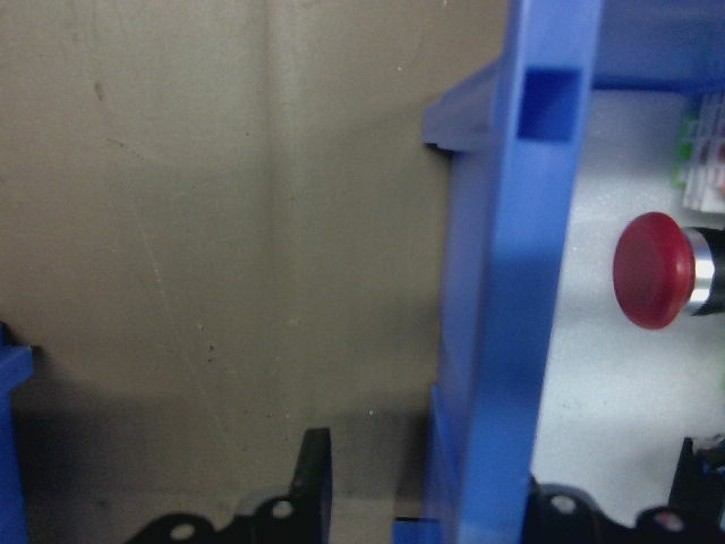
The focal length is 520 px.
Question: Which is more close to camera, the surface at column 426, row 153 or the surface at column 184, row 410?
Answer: The surface at column 426, row 153.

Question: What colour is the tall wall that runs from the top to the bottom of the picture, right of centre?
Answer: The wall is blue.

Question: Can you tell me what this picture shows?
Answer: It looks down on a scuffed brownish surface beside a blue-walled bin holding a few items, with dark gripper parts along the bottom edge.

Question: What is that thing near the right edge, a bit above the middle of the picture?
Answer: It is a rounded, mushroom-shaped knob or push button with a silvery collar and a black base.

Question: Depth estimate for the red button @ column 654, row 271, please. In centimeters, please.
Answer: 16.7 cm.

